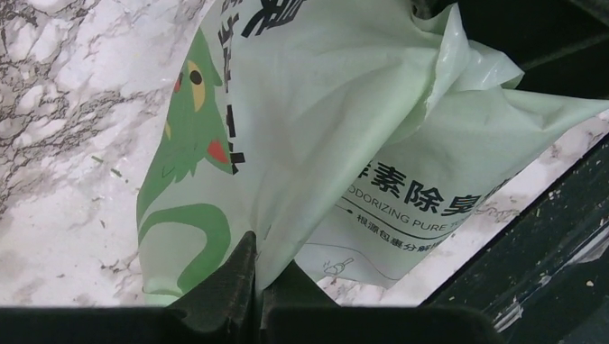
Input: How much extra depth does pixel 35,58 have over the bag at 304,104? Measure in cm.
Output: 14.6 cm
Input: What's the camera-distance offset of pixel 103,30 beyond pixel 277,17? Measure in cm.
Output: 13.8 cm
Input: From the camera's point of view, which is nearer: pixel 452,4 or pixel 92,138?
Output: Pixel 452,4
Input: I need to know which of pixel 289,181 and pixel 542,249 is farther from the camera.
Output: Pixel 542,249
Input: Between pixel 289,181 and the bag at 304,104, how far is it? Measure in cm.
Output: 2.3 cm
